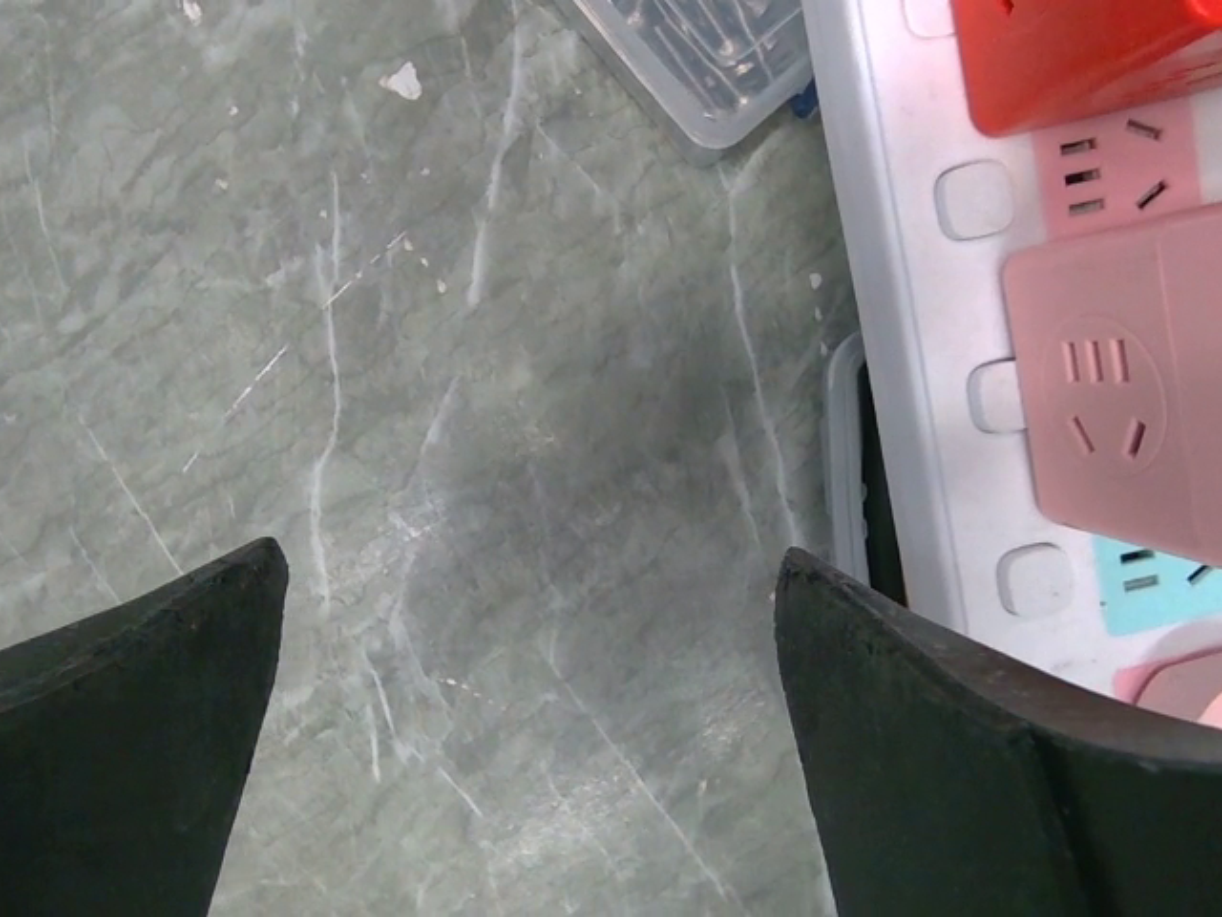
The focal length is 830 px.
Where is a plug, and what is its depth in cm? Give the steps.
Location: (1186, 314)
Endpoints: (1189, 211), (1189, 556)
Apparent size = 556 - 211 = 345 px
True size: about 5.7 cm
Depth = focal length * true size / apparent size = 830 * 5.7 / 345 = 13.7 cm
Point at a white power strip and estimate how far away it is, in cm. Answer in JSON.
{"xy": [932, 182], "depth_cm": 17.3}
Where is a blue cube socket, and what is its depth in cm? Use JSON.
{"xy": [1163, 591], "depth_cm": 18.2}
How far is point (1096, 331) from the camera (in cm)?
14.9
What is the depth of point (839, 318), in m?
0.24
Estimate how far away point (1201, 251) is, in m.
0.12
